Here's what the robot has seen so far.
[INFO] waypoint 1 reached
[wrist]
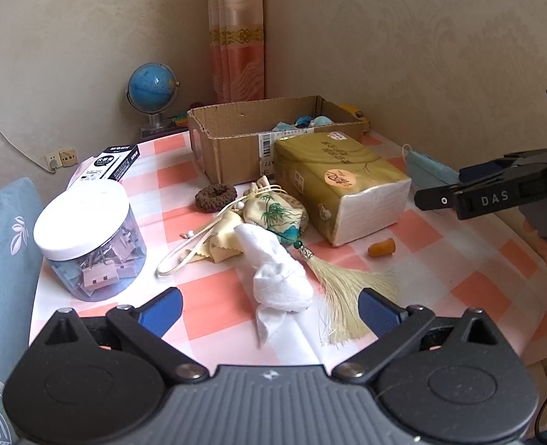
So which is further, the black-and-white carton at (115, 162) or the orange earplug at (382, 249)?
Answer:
black-and-white carton
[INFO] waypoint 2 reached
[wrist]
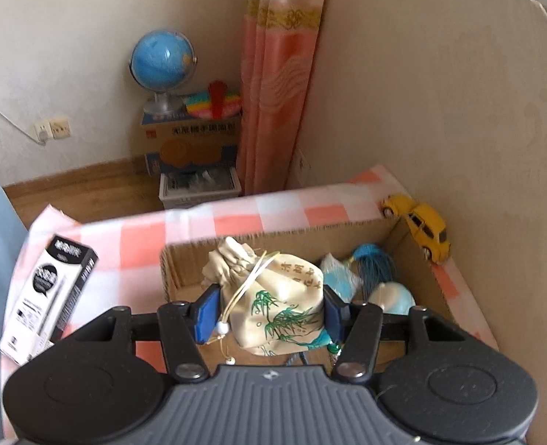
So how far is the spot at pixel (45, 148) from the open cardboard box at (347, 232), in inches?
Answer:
49.3
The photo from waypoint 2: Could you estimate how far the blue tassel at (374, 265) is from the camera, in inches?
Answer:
10.7
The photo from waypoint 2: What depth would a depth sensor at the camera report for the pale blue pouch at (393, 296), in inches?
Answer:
8.5
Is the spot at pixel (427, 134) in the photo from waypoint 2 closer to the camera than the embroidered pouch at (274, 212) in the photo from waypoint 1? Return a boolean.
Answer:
False
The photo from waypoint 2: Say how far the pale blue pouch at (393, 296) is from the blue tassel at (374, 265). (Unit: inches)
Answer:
2.3
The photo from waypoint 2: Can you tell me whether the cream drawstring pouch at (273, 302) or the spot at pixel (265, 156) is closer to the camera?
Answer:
cream drawstring pouch at (273, 302)
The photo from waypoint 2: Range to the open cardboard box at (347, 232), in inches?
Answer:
9.8
